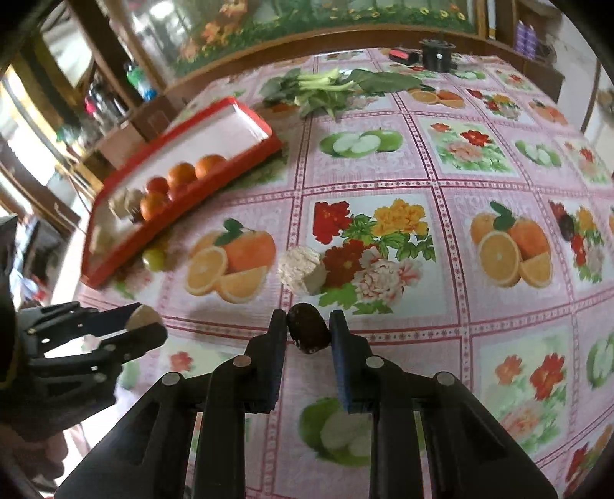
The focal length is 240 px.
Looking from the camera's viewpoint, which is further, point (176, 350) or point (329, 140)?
point (329, 140)

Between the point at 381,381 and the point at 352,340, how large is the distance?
2.7cm

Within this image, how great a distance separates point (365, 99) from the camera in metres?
0.259

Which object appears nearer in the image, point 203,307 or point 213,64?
point 203,307

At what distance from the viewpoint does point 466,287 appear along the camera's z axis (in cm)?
13.1

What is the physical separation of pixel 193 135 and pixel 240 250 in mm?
263

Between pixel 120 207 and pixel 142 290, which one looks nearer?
pixel 142 290

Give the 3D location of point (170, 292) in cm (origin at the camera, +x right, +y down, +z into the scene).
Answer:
(-12.5, 3.4, 19.2)

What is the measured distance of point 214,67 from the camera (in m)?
0.839

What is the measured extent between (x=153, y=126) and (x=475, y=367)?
62.23 inches

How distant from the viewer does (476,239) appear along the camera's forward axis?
143 millimetres

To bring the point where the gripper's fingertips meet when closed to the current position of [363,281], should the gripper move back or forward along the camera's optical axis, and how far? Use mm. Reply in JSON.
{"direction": "forward", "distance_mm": 23}

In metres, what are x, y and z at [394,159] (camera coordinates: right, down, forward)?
(0.083, -0.090, 0.196)

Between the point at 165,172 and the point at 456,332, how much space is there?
37.9cm

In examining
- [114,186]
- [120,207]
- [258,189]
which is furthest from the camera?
[114,186]

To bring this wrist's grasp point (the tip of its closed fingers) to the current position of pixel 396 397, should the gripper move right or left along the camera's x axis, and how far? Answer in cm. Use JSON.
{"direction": "right", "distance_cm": 2.7}

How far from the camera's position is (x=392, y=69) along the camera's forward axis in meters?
0.306

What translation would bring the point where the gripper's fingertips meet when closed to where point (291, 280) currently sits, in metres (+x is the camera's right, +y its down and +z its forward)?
(-0.009, -0.022, 0.016)

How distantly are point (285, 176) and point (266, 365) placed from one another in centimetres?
18.3

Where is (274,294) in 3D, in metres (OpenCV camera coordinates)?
(-0.022, 0.028, 0.166)

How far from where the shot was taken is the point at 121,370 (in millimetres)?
96

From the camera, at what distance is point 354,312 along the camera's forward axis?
5.71 inches

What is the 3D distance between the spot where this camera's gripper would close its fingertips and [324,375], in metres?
0.039

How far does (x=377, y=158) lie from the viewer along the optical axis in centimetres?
20.1

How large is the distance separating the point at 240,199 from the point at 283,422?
19.5 centimetres

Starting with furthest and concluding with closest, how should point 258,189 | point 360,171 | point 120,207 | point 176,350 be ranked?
point 120,207 > point 258,189 > point 360,171 > point 176,350

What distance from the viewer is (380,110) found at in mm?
239
